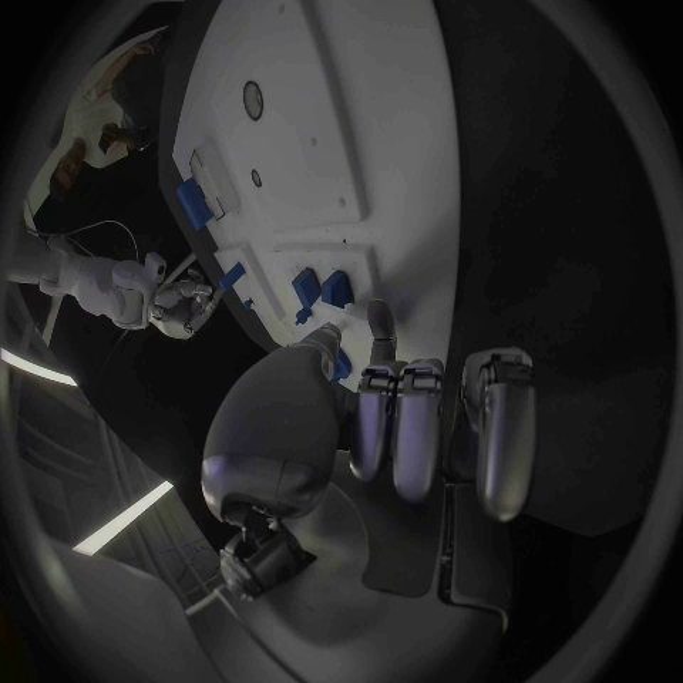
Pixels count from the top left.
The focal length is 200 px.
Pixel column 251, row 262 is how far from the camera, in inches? 8.8 inches or so.
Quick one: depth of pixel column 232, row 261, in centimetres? I'd say 25.0 centimetres.
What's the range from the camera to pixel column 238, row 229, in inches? It's 8.2 inches away.
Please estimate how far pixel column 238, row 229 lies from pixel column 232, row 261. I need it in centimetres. The distance is about 5.5 centimetres.
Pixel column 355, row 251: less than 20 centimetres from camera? Yes
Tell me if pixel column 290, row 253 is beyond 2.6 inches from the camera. Yes
